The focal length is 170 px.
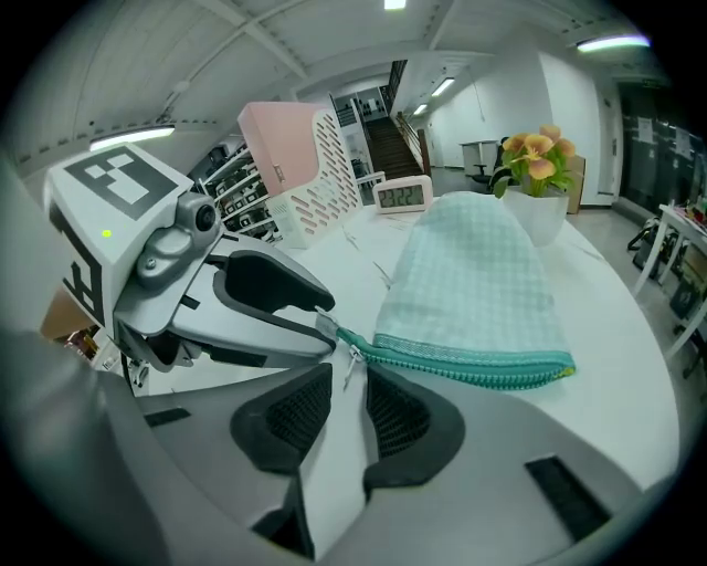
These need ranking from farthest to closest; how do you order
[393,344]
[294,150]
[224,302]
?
[294,150], [393,344], [224,302]

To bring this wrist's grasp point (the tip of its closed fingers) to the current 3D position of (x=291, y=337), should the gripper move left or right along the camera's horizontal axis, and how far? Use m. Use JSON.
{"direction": "left", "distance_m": 0.028}

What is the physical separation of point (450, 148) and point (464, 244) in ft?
17.142

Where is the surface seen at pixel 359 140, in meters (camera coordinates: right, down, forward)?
(0.221, -3.555, 3.525)

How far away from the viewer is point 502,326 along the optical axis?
0.084 meters

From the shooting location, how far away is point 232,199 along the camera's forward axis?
104.64 inches

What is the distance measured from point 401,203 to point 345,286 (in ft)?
0.881

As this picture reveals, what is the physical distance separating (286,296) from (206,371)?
0.150 m

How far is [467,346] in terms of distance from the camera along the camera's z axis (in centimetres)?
8.4

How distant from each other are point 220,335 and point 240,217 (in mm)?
3688

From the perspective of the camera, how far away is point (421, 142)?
320.9 cm

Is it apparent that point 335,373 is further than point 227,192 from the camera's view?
No

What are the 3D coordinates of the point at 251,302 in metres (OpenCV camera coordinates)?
(-0.084, 0.019, 0.128)

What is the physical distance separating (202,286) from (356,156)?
4.844 meters

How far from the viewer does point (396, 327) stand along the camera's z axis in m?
0.114

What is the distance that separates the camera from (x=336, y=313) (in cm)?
17.0

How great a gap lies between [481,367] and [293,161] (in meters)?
0.410

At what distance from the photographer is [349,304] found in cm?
17.5

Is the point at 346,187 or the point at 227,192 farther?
the point at 227,192

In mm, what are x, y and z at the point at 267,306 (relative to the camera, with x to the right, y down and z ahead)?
(-74, 23, 138)

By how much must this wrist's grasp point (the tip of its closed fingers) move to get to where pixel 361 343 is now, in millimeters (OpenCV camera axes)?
(15, -7, 12)

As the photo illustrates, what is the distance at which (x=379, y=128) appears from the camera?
3.461 metres

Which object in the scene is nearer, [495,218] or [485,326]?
[485,326]

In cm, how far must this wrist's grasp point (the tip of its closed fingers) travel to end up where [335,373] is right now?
2.0

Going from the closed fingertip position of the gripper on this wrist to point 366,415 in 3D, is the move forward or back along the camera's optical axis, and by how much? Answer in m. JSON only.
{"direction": "back", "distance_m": 0.020}

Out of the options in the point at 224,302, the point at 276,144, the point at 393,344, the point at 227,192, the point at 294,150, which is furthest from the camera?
the point at 227,192

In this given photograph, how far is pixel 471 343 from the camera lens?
8.5 cm
